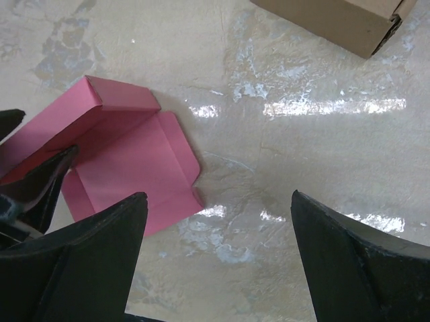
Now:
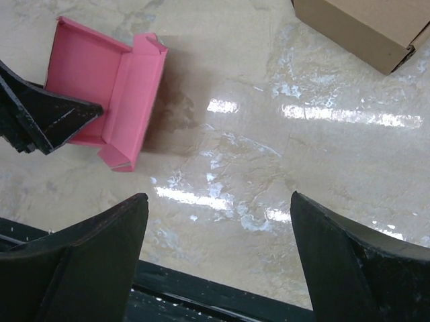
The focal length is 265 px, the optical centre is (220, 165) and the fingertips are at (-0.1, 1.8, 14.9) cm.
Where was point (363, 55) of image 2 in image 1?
[336, 37]
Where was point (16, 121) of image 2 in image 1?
out of view
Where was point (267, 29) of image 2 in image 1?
[218, 20]
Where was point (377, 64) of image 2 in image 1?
[355, 47]
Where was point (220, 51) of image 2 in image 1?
[168, 54]
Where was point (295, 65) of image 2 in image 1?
[257, 59]
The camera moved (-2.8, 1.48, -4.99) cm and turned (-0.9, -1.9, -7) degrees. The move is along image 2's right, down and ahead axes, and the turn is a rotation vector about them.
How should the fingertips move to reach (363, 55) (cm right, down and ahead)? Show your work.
Match in image 1: (336, 37)
Lens distortion: small
With the camera's turn undone = (336, 37) rotated by (0.9, 1.9, 7) degrees = (363, 46)
Shift in y = 46 - 55 = -9 px, too small to triangulate
Estimated depth ≈ 23.7 cm
Right of the camera ≈ 13.0 cm
Down from the camera ≈ -10.0 cm
Offset = (right, down, depth) - fingertips = (13.0, -10.0, 23.7) - (-0.1, 1.8, 14.9) = (13.1, -11.8, 8.8) cm
Between the fingers? no
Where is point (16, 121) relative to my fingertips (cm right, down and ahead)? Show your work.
Match in image 1: out of view, so can't triangulate
Estimated depth ≈ 25.6 cm
Right of the camera ≈ -20.0 cm
Down from the camera ≈ -4.3 cm
Offset = (right, down, depth) - fingertips = (-20.0, -4.3, 25.6) - (-0.1, 1.8, 14.9) = (-19.9, -6.1, 10.7) cm
Between the fingers? no
